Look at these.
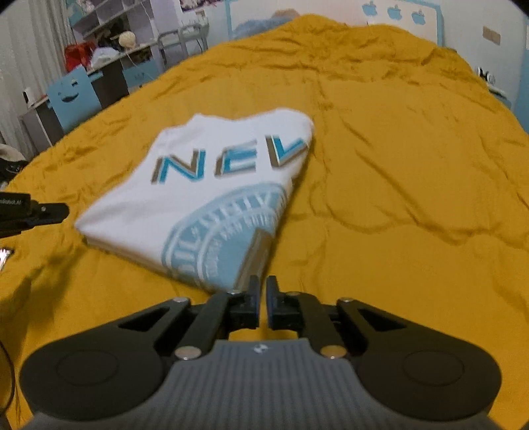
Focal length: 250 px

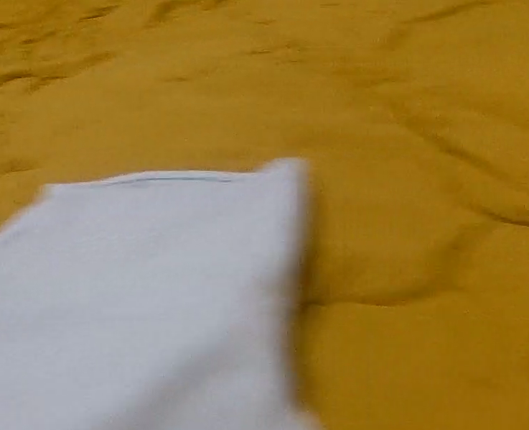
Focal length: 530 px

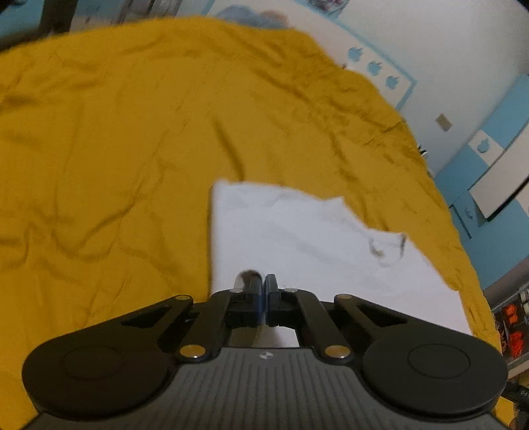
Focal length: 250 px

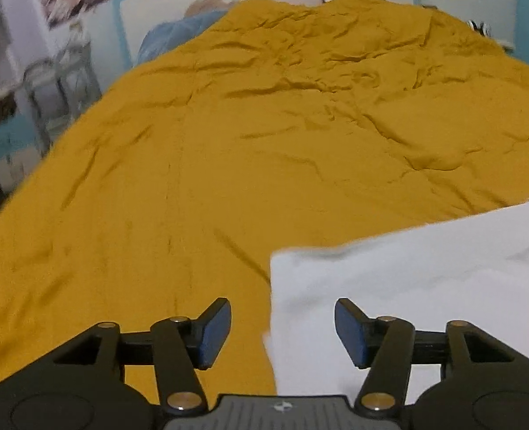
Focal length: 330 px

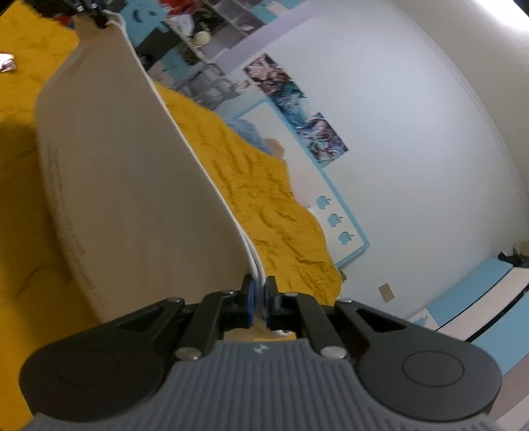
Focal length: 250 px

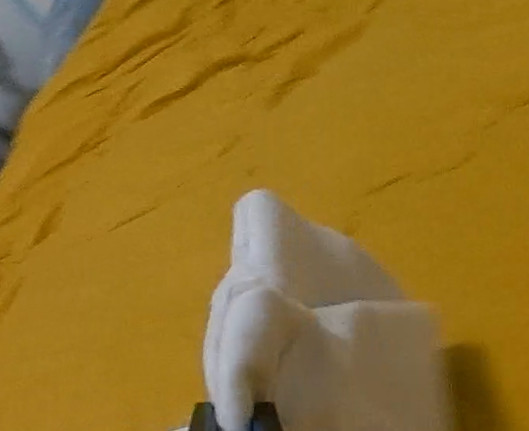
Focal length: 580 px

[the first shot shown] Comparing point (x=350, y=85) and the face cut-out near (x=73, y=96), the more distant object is the face cut-out near (x=73, y=96).
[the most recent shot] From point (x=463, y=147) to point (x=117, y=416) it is 13.6 in.
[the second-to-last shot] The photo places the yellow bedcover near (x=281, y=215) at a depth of 56.9 in.
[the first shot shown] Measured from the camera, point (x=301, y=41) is 37.0 in away.
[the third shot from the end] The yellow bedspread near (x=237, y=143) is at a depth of 22.5 in.
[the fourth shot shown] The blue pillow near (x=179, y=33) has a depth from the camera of 42.8 in.
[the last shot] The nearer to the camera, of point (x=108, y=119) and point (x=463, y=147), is point (x=463, y=147).
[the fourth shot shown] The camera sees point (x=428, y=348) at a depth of 3.4 in.
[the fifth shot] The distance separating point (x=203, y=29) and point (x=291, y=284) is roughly 96.6 in.
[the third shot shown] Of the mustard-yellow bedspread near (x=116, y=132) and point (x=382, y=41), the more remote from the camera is point (x=382, y=41).
